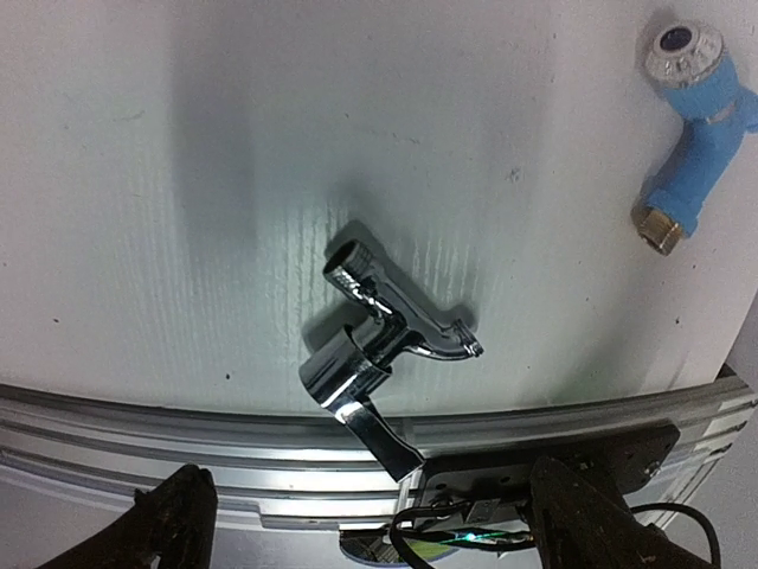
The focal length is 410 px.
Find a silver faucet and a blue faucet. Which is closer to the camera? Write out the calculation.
Silver faucet: at (351, 366), depth: about 16.4 cm
Blue faucet: at (688, 62), depth: about 11.3 cm
Comparison: 11.3 < 16.4
Closer: blue faucet
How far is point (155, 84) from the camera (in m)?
0.13
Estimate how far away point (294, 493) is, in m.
0.22
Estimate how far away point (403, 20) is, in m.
0.13
